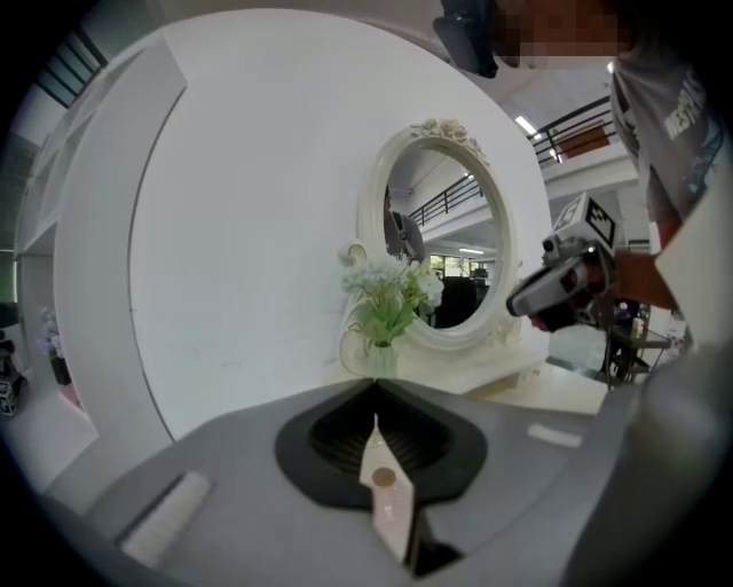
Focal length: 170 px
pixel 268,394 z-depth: 0.37 m
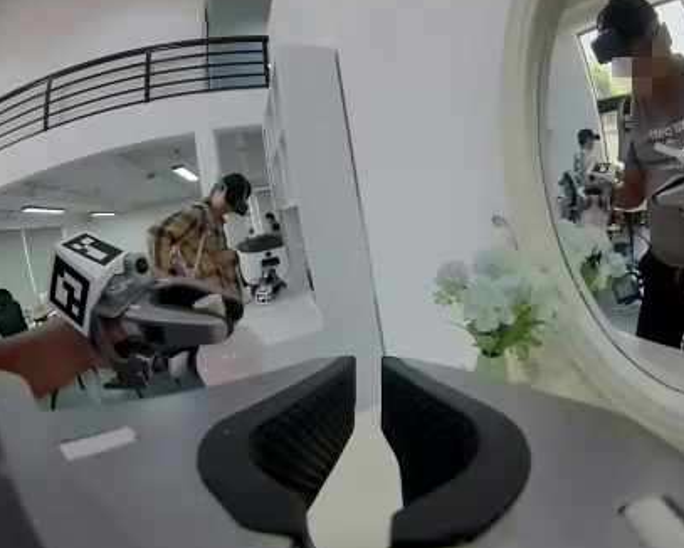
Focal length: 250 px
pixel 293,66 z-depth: 0.65 m
